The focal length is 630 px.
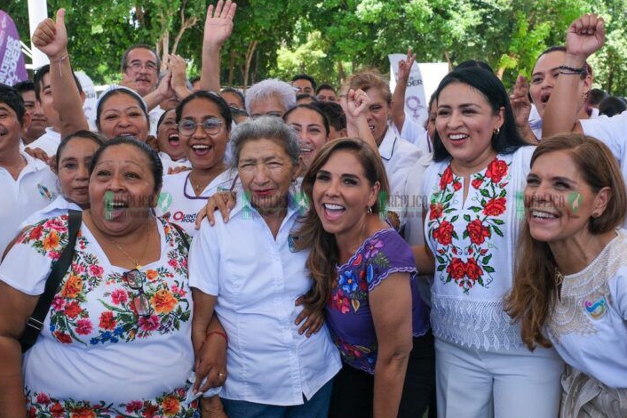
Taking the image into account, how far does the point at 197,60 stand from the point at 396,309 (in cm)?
1878

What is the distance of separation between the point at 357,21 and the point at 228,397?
56.2ft

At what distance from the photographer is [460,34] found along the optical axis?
1758cm

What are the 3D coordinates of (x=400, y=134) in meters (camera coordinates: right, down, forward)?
(0.75, -0.63, 5.35)

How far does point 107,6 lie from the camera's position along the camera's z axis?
617 inches

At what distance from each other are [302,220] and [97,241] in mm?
795

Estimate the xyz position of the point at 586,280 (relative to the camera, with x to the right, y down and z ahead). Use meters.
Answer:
(0.95, 0.25, 2.15)

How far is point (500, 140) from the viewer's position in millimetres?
2558

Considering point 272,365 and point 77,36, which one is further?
point 77,36

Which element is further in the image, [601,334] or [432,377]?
[432,377]

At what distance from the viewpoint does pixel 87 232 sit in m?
2.39

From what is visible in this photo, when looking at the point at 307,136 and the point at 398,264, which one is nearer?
the point at 398,264

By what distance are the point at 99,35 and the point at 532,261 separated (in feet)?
55.1

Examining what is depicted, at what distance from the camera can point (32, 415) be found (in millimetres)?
2350

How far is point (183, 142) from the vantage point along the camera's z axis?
132 inches

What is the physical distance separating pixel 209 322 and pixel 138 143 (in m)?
0.77

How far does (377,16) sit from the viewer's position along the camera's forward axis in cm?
1762

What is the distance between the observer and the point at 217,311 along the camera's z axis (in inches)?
100

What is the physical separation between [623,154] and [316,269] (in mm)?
1498

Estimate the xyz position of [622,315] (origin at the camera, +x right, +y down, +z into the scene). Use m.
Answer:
(1.02, 0.35, 2.04)

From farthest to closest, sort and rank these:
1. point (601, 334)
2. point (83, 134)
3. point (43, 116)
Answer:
point (43, 116), point (83, 134), point (601, 334)

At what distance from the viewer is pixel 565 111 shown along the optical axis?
9.16 ft

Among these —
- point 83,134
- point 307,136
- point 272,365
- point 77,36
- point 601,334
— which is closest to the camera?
point 601,334
